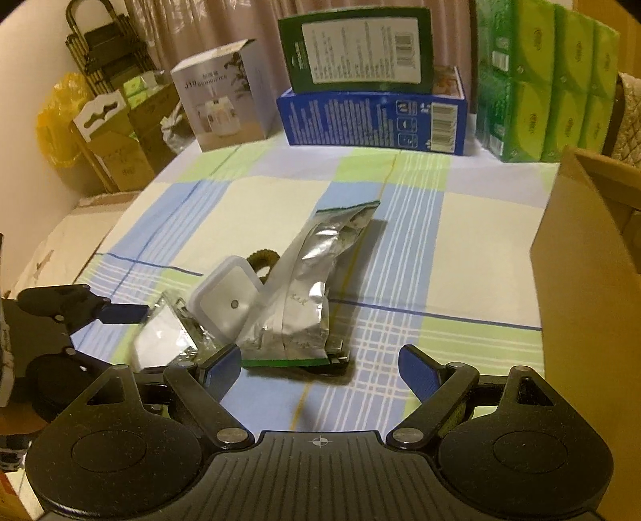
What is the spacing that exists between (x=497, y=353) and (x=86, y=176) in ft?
5.592

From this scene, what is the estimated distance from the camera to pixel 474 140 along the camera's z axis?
15.79 inches

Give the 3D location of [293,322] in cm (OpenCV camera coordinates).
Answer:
(-1.8, 3.0, 20.2)

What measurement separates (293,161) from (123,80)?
163.5 cm

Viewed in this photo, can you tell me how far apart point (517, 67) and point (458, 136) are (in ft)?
0.464

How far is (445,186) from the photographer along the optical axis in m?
0.339

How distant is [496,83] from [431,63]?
10.1 cm

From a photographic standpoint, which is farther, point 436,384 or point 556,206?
point 556,206

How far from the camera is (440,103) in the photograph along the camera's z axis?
325mm

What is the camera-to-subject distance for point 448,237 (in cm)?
29.0

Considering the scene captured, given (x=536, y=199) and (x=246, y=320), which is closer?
(x=246, y=320)

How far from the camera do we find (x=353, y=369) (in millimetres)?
226

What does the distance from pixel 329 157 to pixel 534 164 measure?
0.321 meters

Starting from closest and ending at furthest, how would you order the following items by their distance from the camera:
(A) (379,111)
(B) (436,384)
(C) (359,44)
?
(B) (436,384), (C) (359,44), (A) (379,111)

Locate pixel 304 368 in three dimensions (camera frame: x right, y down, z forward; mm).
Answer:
(-11, 71, 227)

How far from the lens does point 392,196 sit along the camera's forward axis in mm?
343

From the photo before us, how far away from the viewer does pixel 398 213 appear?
1.061 feet

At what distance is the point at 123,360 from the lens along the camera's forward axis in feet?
0.853

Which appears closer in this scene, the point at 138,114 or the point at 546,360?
the point at 546,360

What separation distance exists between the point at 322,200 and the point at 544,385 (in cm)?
32.4

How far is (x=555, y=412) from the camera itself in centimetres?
5.3

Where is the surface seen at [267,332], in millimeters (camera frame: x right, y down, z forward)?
(-37, 39, 212)

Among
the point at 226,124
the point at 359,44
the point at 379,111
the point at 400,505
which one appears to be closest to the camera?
the point at 400,505
